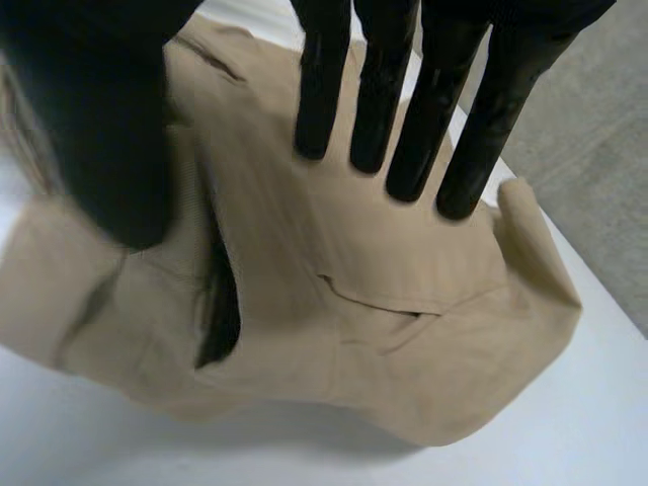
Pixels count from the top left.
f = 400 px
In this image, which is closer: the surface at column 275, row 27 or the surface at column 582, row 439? It's the surface at column 582, row 439.
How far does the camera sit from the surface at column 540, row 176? I'd say 62.6 cm.
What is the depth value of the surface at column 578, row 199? I'd say 59.1 cm.
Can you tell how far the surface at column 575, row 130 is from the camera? I'd say 58.7 cm.
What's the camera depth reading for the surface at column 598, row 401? Estimated at 37.4 cm.
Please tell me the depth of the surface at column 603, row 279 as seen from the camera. It's roughly 57.3 cm from the lens.
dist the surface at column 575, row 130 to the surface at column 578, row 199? Estimated: 10.4 cm.
